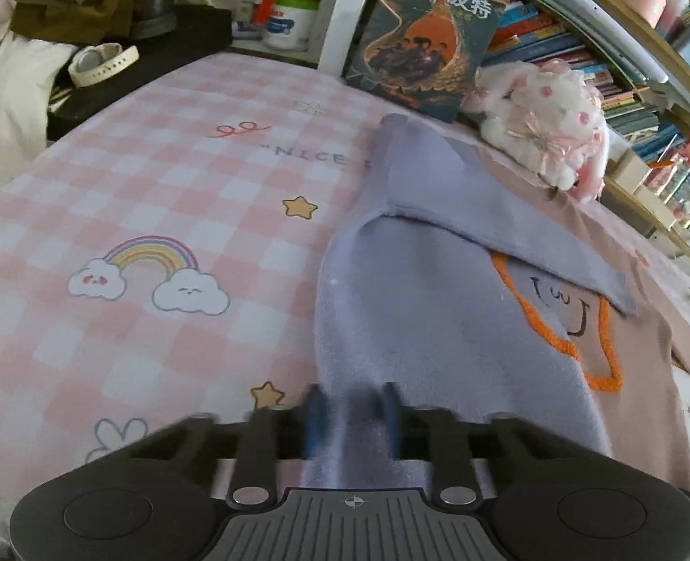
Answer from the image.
distance from camera to point (x=59, y=234), in metres? Answer: 0.183 metres
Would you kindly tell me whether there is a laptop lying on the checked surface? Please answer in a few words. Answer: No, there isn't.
How far into the scene is the pink checked tablecloth near (x=142, y=193), counting from the camera, in metres? Answer: 0.223 metres
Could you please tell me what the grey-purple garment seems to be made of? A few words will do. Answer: Soft fabric
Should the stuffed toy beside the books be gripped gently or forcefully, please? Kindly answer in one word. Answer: Gently
Along the viewing direction, how far away is point (x=128, y=204), in metres? Answer: 0.214 metres
Can you tell how far point (x=177, y=307) is from the camera, in metres? Answer: 0.177 metres
